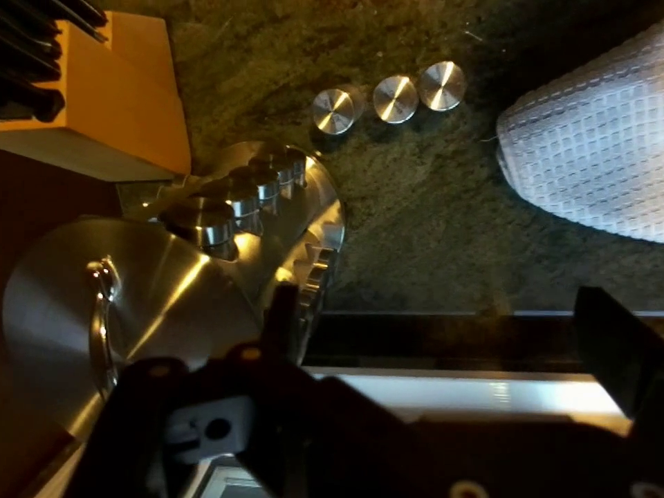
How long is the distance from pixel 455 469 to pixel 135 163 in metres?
0.532

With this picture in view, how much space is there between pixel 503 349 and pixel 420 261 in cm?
16.3

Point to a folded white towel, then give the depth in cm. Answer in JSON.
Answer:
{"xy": [639, 138], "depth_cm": 49.6}

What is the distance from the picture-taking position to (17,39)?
378 mm

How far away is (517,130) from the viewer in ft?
1.658

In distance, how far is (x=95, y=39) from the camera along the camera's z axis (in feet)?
1.529

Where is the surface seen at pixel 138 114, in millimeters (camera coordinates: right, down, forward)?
(-195, -136, 516)

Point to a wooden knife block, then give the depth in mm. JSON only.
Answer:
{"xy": [127, 103], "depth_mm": 498}

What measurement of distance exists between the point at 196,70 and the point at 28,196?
22.9 cm

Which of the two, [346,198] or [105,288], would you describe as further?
[346,198]

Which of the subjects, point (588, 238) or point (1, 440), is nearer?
point (1, 440)

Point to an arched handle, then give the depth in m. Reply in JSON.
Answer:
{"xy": [100, 334], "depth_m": 0.301}

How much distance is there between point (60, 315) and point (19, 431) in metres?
0.256

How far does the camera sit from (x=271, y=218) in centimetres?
44.0

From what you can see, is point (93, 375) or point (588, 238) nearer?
point (93, 375)

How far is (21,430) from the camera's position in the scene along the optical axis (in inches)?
19.49

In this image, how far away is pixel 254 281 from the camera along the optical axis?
13.64 inches

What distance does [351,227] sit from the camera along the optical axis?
2.076ft

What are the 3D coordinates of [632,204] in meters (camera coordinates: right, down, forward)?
(0.311, -0.046, 0.522)

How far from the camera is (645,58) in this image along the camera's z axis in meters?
0.458
